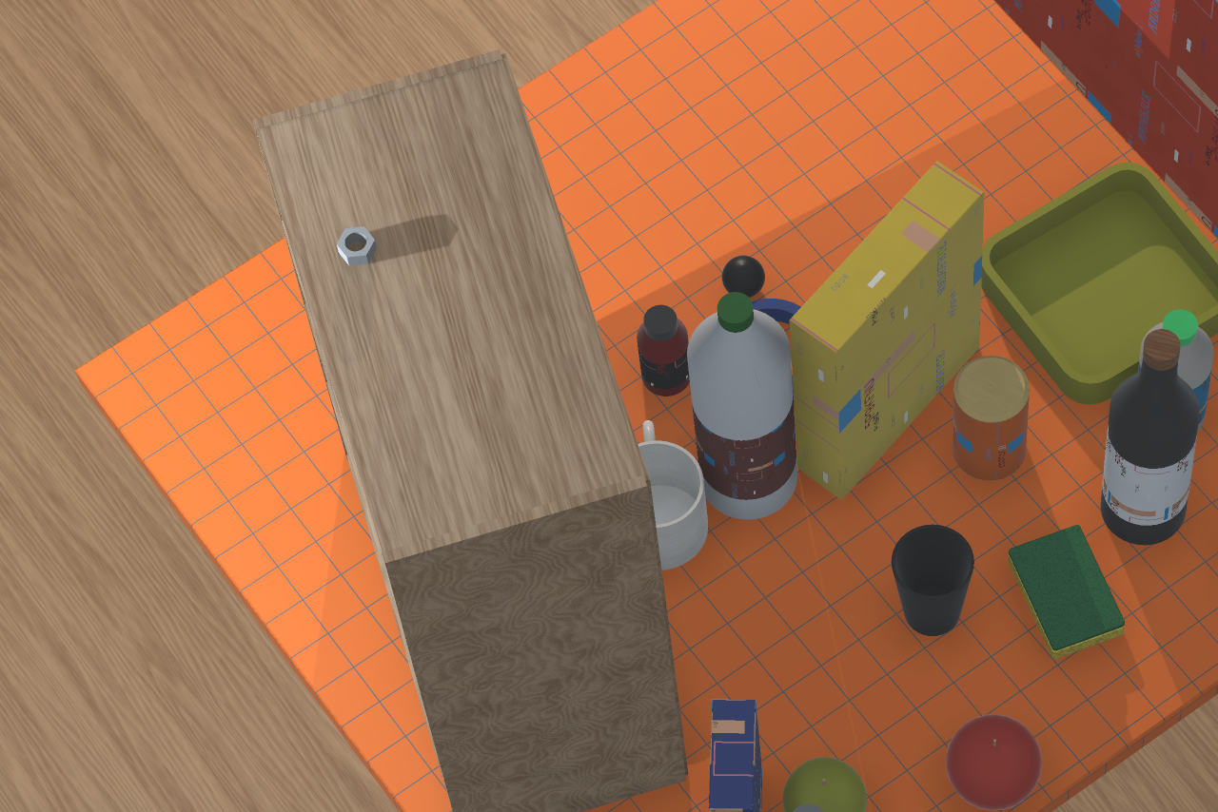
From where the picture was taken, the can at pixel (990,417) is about 3.4 m away.
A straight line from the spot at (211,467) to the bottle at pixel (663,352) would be 0.4 m long.
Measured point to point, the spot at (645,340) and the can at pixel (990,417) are 0.3 m apart.
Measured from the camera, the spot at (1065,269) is 3.6 m away.
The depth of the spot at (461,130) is 3.1 m.
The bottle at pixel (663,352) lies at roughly 3.5 m from the camera.
